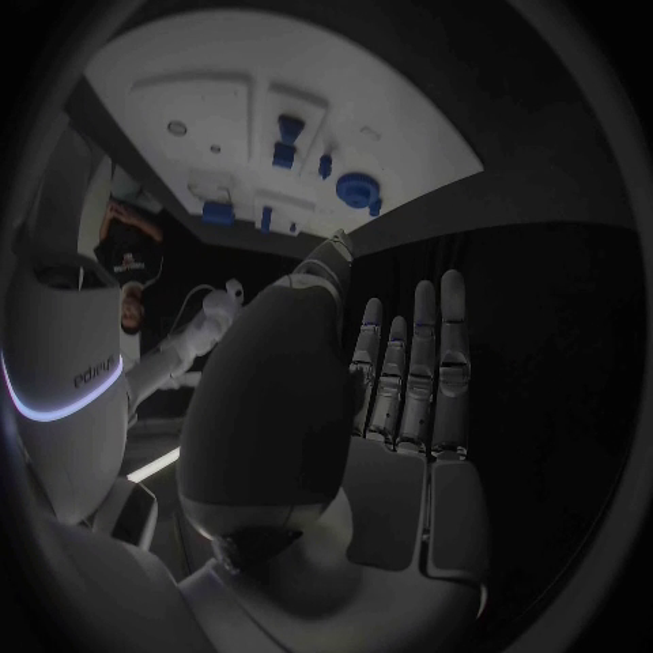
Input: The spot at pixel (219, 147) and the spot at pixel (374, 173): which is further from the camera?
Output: the spot at pixel (374, 173)
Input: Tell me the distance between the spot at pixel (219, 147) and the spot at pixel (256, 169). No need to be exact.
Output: around 6 cm
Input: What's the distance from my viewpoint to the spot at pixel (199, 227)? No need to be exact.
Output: around 46 cm
